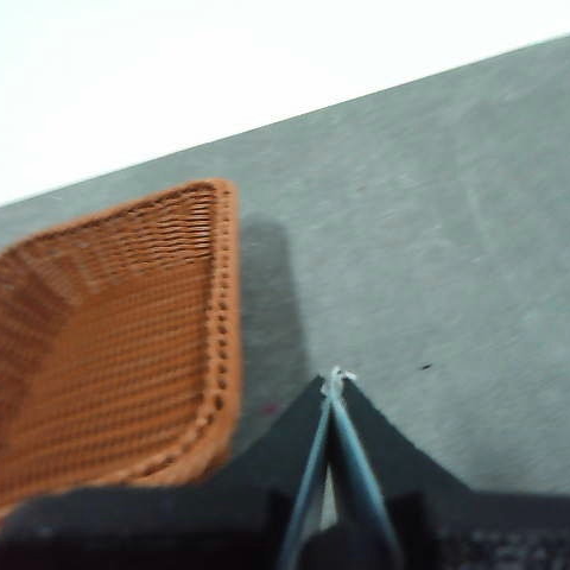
What is the lateral distance, with direction, from the gripper tips to the wicker basket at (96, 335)? -> left 0.168 m
Is the gripper going to be short of the wicker basket even after moving 0.5 m in the direction it points? -> no
